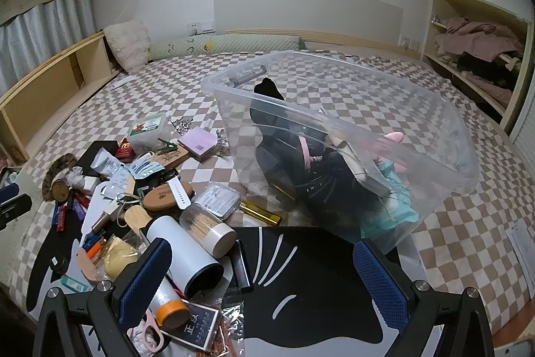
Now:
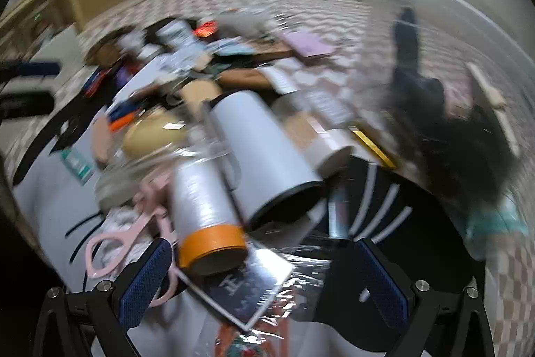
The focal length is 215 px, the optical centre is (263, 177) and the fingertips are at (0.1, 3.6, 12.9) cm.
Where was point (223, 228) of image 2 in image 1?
[172, 302]
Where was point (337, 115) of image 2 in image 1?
[227, 202]
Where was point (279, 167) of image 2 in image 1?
[190, 261]
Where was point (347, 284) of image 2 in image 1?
[261, 311]
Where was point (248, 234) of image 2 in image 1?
[188, 301]
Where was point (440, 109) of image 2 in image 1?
[302, 163]
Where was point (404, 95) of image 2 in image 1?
[276, 161]
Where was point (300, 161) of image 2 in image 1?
[202, 253]
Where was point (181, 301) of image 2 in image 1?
[170, 346]
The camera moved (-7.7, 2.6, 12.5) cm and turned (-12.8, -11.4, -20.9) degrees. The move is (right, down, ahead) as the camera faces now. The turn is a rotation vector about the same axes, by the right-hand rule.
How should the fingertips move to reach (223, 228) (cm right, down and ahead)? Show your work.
Match in image 1: (172, 302)
Lens distortion: too large to triangulate
Depth by eye ≈ 12.0 cm
Right of the camera = (x − centre x) × depth / focal length = (223 − 263) × 12.0 / 215 = -2.2 cm
Down from the camera = (y − centre y) × depth / focal length = (228 − 177) × 12.0 / 215 = 2.8 cm
Offset = (right, down, depth) − fingertips = (-2.2, 2.8, 12.0) − (0.1, 3.6, 12.9) = (-2.3, -0.8, -0.9) cm
Between the fingers? maybe
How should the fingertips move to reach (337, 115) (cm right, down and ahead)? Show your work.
Match in image 1: (227, 202)
Lens distortion: too large to triangulate
Depth by eye ≈ 24.3 cm
Right of the camera ≈ 9.0 cm
Down from the camera ≈ -7.5 cm
Offset = (right, down, depth) − fingertips = (9.0, -7.5, 24.3) − (0.1, 3.6, 12.9) = (8.9, -11.1, 11.4) cm
Between the fingers? no
